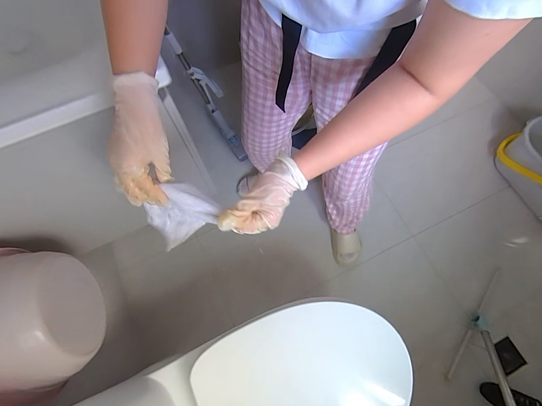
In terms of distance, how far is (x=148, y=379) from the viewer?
2.153ft

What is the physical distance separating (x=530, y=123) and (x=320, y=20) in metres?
1.312

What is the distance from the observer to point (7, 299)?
18.65 inches

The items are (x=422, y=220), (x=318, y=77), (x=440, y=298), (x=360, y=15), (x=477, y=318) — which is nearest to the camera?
(x=360, y=15)

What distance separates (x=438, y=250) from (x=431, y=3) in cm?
117.3

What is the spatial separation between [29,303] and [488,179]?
1655 mm

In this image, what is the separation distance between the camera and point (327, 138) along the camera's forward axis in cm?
37.2

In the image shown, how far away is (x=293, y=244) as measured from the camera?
1.176 meters

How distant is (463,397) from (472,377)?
8.0 cm

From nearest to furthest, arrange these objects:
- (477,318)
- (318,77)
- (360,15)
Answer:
(360,15), (318,77), (477,318)

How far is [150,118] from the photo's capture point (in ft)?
1.177

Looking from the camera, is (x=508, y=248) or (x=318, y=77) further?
(x=508, y=248)

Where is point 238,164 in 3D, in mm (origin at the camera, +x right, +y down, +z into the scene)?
(-147, -177, 1285)

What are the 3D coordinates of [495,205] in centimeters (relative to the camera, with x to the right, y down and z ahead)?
(100.5, 1.2, 127.0)

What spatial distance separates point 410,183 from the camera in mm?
1329

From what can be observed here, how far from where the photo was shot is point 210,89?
3.414 feet

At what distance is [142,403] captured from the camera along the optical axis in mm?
619

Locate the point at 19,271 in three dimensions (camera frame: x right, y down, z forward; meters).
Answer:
(-0.450, 0.122, 0.507)

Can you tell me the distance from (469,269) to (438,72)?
1.176 m

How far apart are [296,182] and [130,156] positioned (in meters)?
0.213

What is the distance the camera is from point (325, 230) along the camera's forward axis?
1.191 metres

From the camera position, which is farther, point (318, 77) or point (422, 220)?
point (422, 220)

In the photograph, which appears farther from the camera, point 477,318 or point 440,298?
point 440,298
